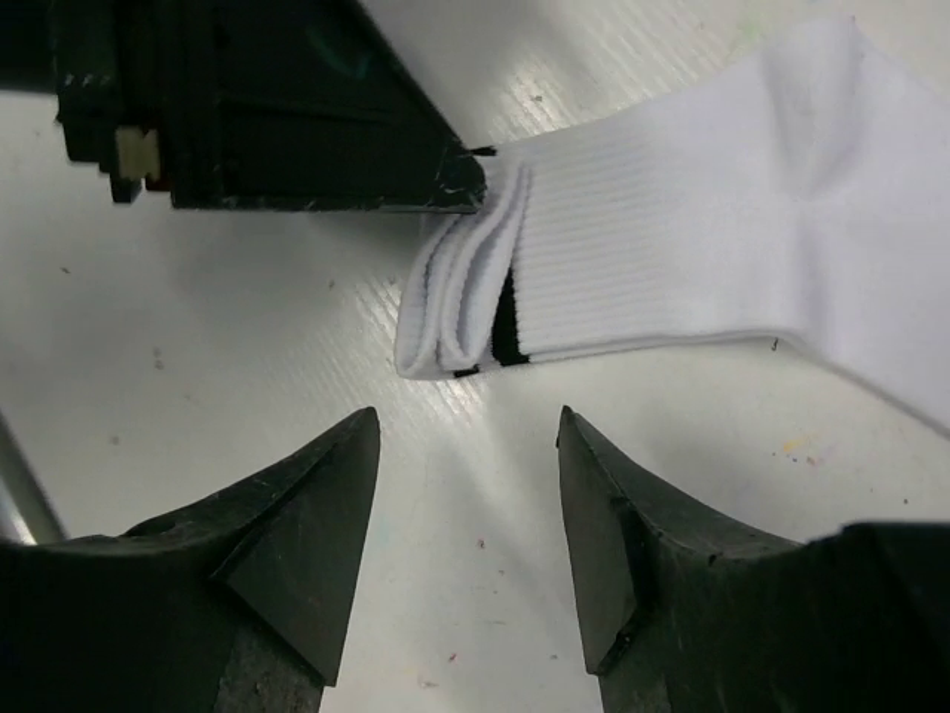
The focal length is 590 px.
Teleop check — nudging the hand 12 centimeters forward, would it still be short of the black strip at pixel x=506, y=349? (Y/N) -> N
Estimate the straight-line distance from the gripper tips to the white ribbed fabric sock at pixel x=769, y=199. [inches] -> approx 4.7 inches
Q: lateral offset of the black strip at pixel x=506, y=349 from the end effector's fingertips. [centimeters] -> About 1.2 centimeters to the right, I think.
